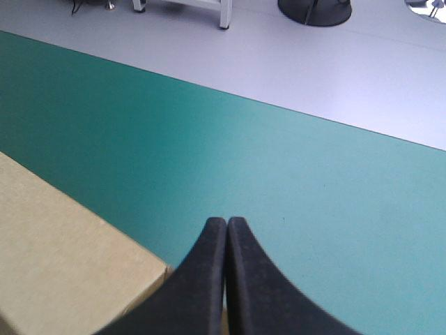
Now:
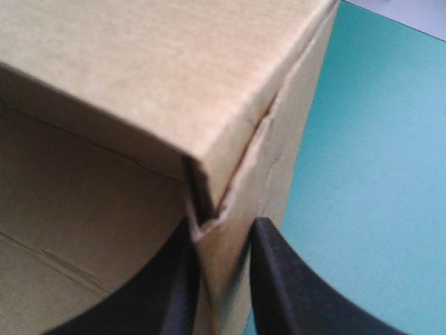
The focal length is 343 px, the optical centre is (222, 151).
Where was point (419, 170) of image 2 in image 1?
[242, 179]
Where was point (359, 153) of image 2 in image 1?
[211, 179]
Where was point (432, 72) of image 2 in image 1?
[240, 121]
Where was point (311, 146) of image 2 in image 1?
[186, 183]
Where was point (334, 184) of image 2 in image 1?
[202, 200]
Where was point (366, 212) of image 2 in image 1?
[221, 209]
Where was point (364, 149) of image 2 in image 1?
[213, 176]
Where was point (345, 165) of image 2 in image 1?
[206, 188]
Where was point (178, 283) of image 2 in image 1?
on the gripper
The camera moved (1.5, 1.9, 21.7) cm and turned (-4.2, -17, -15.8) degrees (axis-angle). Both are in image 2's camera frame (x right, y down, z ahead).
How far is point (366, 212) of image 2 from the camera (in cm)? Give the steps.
In image 1: (221, 209)
Lens distortion: small
Corrected for the turn = (221, 209) rotated by (4.2, 17, 15.8) degrees = (311, 197)
Disparity in x = 311 − 366 = -55 px
Pixels from centre = 311 − 222 = 89 px
Depth = (focal length × move right − pixels from centre × move ahead) ÷ disparity = (343 × 1.5 − 89 × 21.7) ÷ (-55) = (514.5 − 1931.3) ÷ (-55) = -1416.8 ÷ (-55) = 25.8 cm
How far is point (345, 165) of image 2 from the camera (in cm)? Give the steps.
In image 1: (206, 188)
Lens distortion: small
Corrected for the turn = (206, 188) rotated by (4.2, 17, 15.8) degrees = (302, 172)
Disparity in x = 302 − 345 = -43 px
Pixels from centre = 302 − 222 = 80 px
Depth = (focal length × move right − pixels from centre × move ahead) ÷ disparity = (343 × 1.5 − 80 × 21.7) ÷ (-43) = (514.5 − 1736) ÷ (-43) = -1221.5 ÷ (-43) = 28.4 cm
